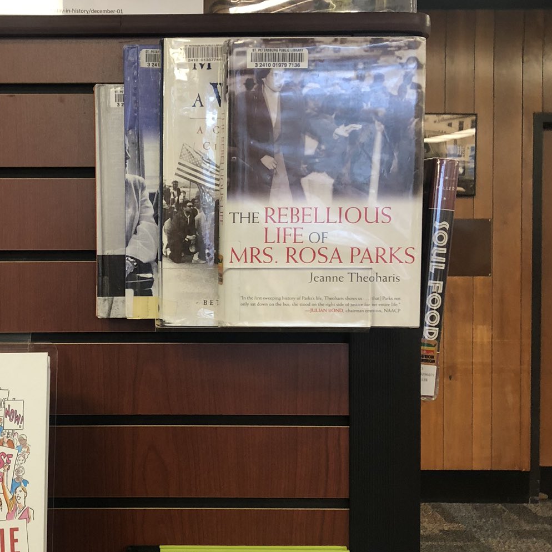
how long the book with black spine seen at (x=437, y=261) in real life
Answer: 215 millimeters.
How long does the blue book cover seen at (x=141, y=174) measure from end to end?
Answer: 237 millimeters.
